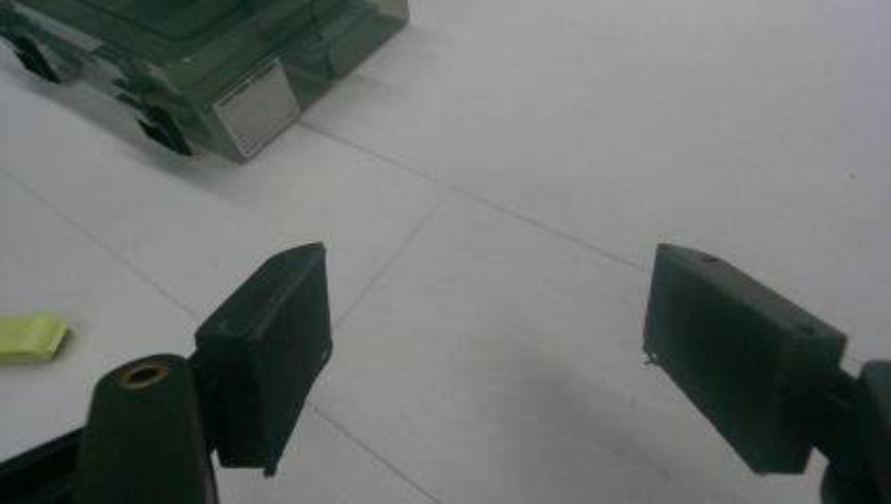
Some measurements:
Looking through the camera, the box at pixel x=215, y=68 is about 170 millimetres away.
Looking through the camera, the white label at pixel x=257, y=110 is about 189 millimetres away.
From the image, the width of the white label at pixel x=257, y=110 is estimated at 32 millimetres.
